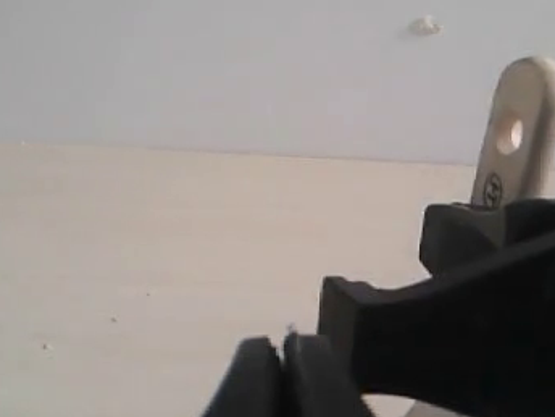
The spot at pixel column 171, row 272 is at a depth of 53cm.
The distance between the lens and the spot at pixel column 95, row 282 is 52cm.
The spot at pixel column 313, row 280 has a depth from the camera of 53cm.
Measured from the camera, the spot at pixel column 129, row 13 is 65cm away.
Comparing how far the spot at pixel column 305, row 75 and the spot at pixel column 191, row 251 are from the camera, the farther is the spot at pixel column 305, row 75.
